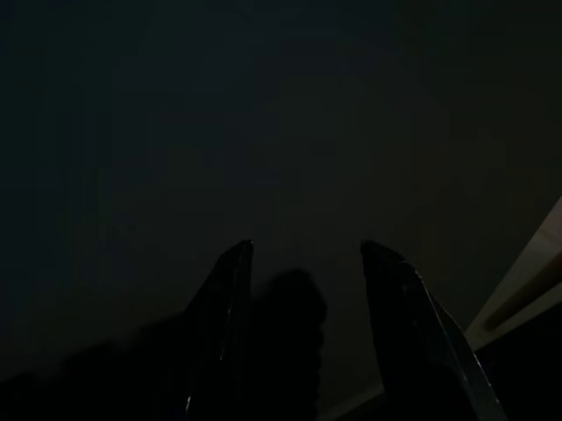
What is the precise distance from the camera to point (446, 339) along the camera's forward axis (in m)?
0.069
